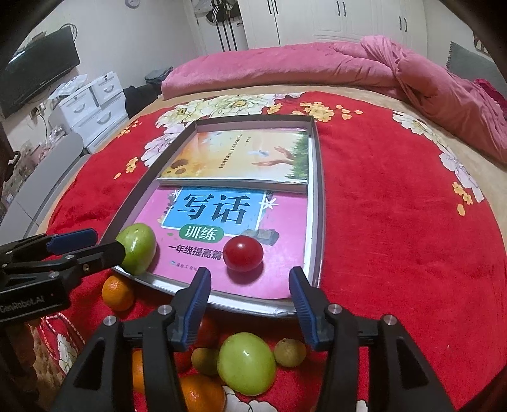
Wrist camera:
Q1. After turning the picture upside down, would the kiwi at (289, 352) end up nearer the bottom edge than the red tomato at (243, 252)? Return JSON.
A1. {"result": "no"}

Q2. Which of the kiwi or the red tomato at (243, 252) sits with a smaller gap to the image's lower border? Return JSON.
A2. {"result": "the kiwi"}

Q3. First claim: the green apple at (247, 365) is closer to the camera than the red tomato at (243, 252). Second claim: the red tomato at (243, 252) is closer to the camera than the green apple. Which should be accepted, the second claim or the first claim? Return JSON.
A3. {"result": "the first claim"}

